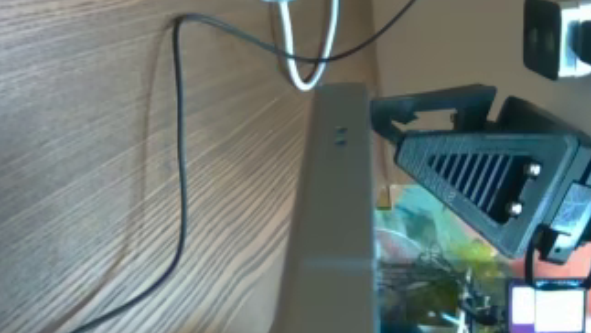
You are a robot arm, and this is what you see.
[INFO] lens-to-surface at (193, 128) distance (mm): 443
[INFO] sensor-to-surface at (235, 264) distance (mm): 509
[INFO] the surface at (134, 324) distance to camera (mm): 380
